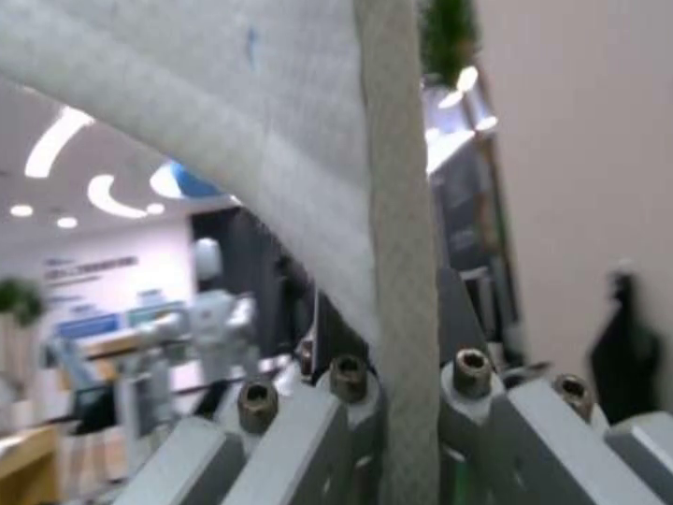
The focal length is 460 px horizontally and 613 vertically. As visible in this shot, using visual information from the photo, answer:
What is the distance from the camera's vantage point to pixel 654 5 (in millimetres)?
1058

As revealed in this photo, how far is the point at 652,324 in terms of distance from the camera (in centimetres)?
116.5

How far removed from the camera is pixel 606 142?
4.071 feet

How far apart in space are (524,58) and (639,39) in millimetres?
430

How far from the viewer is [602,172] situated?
1.264 meters

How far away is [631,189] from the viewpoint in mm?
1182

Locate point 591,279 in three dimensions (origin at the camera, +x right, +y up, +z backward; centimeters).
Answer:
(76.4, -6.0, -135.7)

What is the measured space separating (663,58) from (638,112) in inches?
4.28

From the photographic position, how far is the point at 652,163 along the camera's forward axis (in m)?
1.111

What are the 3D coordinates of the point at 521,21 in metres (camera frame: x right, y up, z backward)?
(0.607, 0.572, -1.499)

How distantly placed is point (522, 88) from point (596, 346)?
0.677 m

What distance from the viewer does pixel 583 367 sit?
1420 millimetres

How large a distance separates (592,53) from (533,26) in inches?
9.98

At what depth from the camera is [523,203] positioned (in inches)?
63.51

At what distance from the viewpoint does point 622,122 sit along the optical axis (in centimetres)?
118.4

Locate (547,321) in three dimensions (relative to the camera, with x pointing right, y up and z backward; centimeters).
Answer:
(73.1, -18.0, -156.9)
